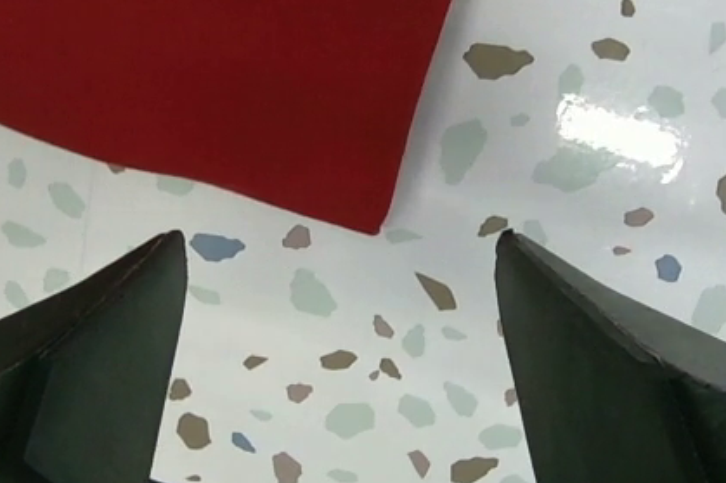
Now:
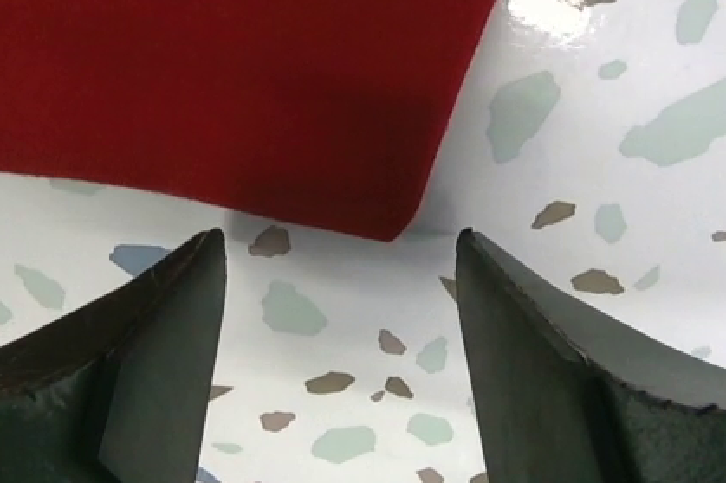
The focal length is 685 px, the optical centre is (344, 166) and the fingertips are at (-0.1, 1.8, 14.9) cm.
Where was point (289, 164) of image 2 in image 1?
[307, 173]
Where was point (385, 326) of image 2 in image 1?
[378, 312]
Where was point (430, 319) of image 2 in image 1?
[410, 308]
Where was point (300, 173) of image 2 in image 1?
[314, 181]
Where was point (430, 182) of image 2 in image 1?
[398, 190]
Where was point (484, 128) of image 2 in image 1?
[437, 158]
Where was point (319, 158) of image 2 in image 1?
[326, 170]
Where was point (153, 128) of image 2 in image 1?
[225, 145]
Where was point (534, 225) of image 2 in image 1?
[479, 234]
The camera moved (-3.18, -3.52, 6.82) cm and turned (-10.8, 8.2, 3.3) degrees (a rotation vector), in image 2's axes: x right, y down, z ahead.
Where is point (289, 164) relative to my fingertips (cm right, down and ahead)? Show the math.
Match in image 1: (307, 173)
Lens distortion: small
Corrected for the turn = (307, 173) rotated by (10.8, -8.2, -3.3) degrees = (202, 46)
Shift in y = 46 - 164 = -118 px
Pixels from centre = 46 - 166 = -120 px
Depth = (focal length * move down - pixels from centre * move ahead) / shift = (685 * (-3.52) - (-120) * 6.82) / (-118) = (-2411.2 - (-818.4)) / (-118) = -1592.8 / (-118) = 13.5 cm
Right of the camera = (x - centre x) * depth / focal length = (289 - 344) * 13.5 / 685 = -1.1 cm
Down from the camera = (y - centre y) * depth / focal length = (164 - 166) * 13.5 / 685 = 0.0 cm
From the fingertips = (right, down, depth) - fingertips = (-1.1, 0.0, 13.5) - (-0.1, 1.8, 14.9) = (-1.0, -1.8, -1.4) cm
Between the fingers? no
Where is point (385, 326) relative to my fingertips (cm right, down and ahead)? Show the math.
Match in image 1: (378, 312)
Lens distortion: small
Corrected for the turn = (378, 312) rotated by (10.8, -8.2, -3.3) degrees = (284, 181)
Shift in y = 181 - 326 = -145 px
Pixels from centre = 181 - 166 = 15 px
Depth = (focal length * move down - pixels from centre * move ahead) / shift = (685 * (-3.52) - 15 * 6.82) / (-145) = (-2411.2 - 102.3) / (-145) = -2513.5 / (-145) = 17.3 cm
Right of the camera = (x - centre x) * depth / focal length = (385 - 344) * 17.3 / 685 = 1.0 cm
Down from the camera = (y - centre y) * depth / focal length = (326 - 166) * 17.3 / 685 = 4.0 cm
From the fingertips = (right, down, depth) - fingertips = (1.0, 4.0, 17.3) - (-0.1, 1.8, 14.9) = (1.1, 2.2, 2.4) cm
Between the fingers? no
